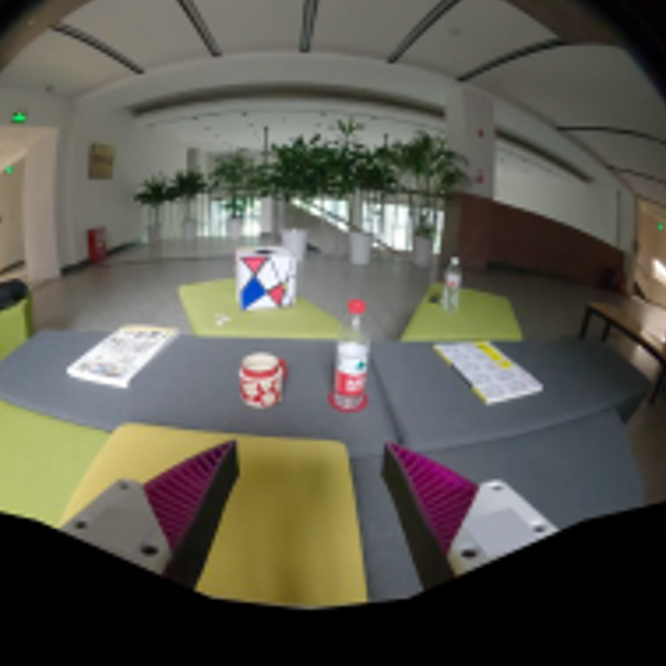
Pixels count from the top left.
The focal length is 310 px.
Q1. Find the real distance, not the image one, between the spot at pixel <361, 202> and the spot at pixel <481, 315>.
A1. Straight line: 454 centimeters.

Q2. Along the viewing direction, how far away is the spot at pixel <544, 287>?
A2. Looks like 411 centimeters.

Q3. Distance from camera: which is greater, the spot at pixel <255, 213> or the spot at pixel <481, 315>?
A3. Probably the spot at pixel <255, 213>.

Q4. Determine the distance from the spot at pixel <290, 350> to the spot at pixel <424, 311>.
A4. That's roughly 66 centimeters.

